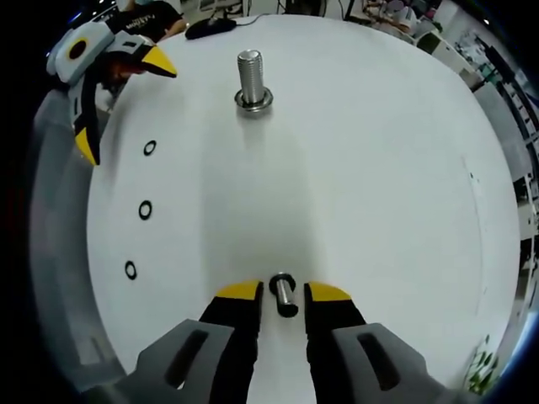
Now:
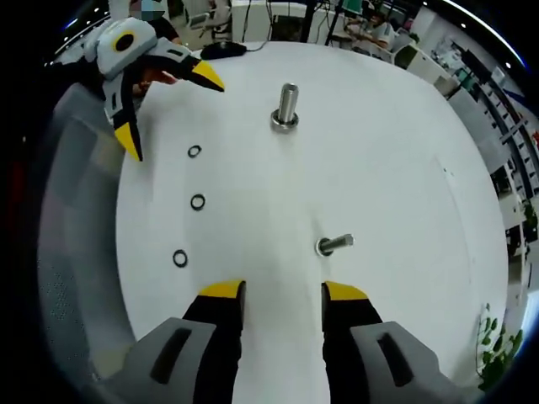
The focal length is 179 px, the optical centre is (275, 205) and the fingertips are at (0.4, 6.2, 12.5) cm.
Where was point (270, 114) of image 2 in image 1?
[235, 95]
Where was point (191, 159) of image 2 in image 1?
[146, 157]
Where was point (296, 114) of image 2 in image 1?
[269, 91]
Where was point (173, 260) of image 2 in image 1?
[126, 272]
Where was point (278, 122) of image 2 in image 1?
[242, 104]
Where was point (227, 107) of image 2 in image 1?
[195, 90]
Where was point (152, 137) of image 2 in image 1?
[120, 131]
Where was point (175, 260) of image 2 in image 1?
[127, 272]
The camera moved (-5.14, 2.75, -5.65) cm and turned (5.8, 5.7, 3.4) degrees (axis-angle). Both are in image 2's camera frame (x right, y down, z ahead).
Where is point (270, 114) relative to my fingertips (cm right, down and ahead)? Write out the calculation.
In image 1: (235, 95)
Lens distortion: too large to triangulate
Depth ≈ 23.2 cm
Right of the camera ≈ -0.7 cm
Down from the camera ≈ -13.2 cm
From the fingertips = (right, down, depth) - fingertips = (-0.7, -13.2, 23.2) - (0.4, 6.2, 12.5) = (-1.1, -19.4, 10.7) cm
Between the fingers? no
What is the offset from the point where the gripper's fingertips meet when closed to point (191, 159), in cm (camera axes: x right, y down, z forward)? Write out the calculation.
In image 1: (146, 157)
Lens distortion: too large to triangulate
Depth ≈ 19.7 cm
Right of the camera ≈ -10.4 cm
Down from the camera ≈ -5.7 cm
From the fingertips = (right, down, depth) - fingertips = (-10.4, -5.7, 19.7) - (0.4, 6.2, 12.5) = (-10.8, -11.9, 7.2) cm
Between the fingers? no
